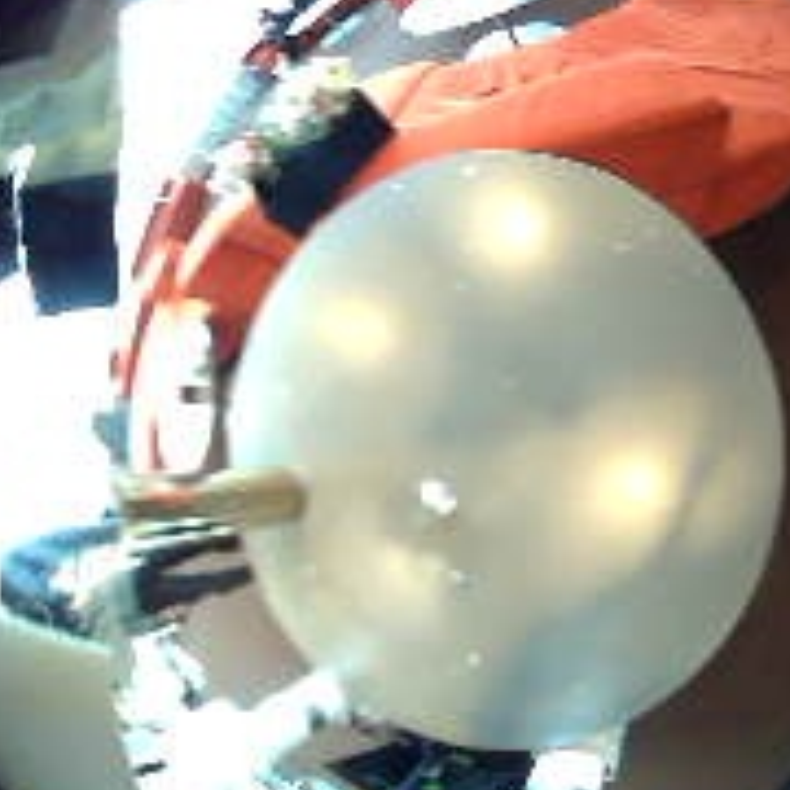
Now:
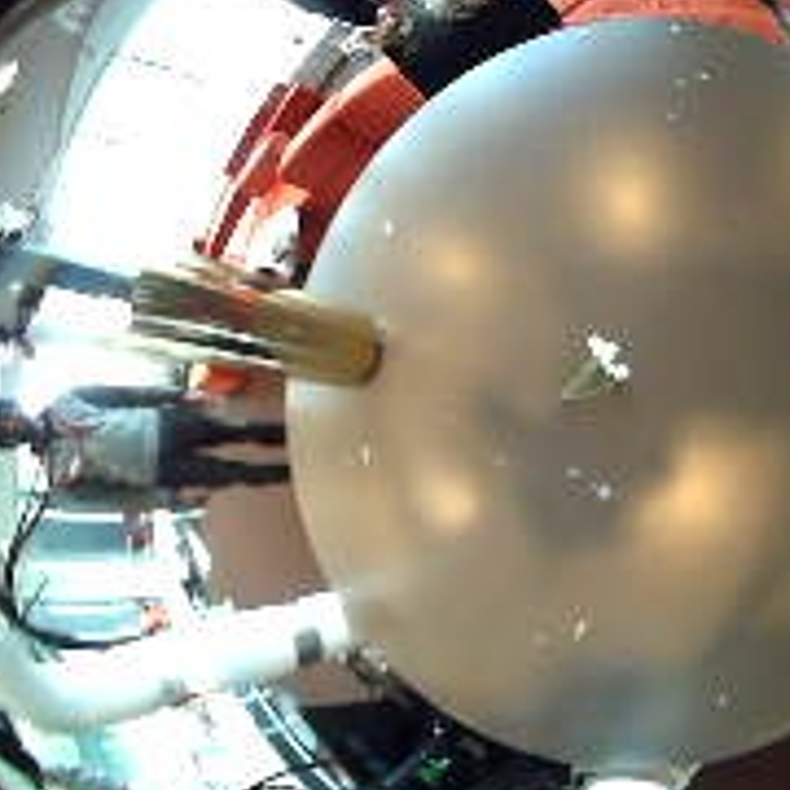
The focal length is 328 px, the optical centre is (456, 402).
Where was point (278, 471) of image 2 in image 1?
[238, 573]
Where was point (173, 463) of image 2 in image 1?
[149, 588]
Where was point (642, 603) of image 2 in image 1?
[503, 636]
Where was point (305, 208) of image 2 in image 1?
[212, 321]
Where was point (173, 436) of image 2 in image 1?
[141, 566]
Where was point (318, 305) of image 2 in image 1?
[245, 478]
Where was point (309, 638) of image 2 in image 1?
[311, 712]
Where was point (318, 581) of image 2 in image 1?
[301, 667]
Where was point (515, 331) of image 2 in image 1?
[384, 477]
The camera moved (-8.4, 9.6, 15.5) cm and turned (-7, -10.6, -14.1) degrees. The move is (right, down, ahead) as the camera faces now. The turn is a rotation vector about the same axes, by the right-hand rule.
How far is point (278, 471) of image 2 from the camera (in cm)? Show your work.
Match in image 1: (238, 573)
Lens distortion: too large to triangulate
Depth by eye ≈ 143.9 cm
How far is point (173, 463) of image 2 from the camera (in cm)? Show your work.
Match in image 1: (149, 588)
Lens distortion: too large to triangulate
Depth by eye ≈ 103.3 cm
